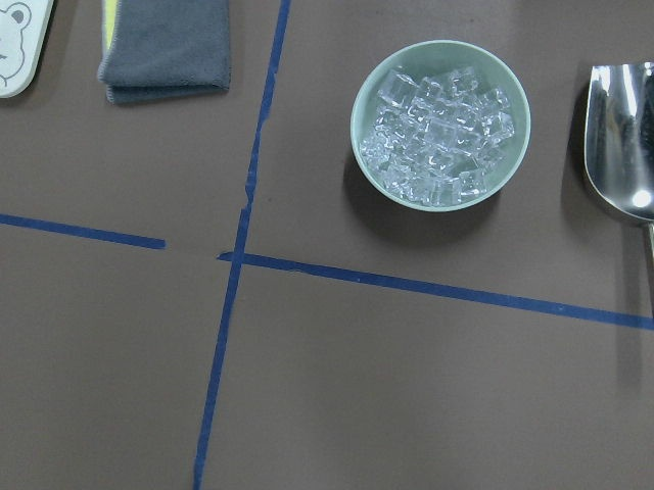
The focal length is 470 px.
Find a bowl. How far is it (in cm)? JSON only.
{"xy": [357, 128], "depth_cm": 37.8}
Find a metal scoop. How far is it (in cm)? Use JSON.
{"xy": [619, 143], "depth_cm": 37.4}
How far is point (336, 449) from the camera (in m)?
0.406
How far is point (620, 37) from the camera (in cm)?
40.5
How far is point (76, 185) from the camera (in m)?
0.463
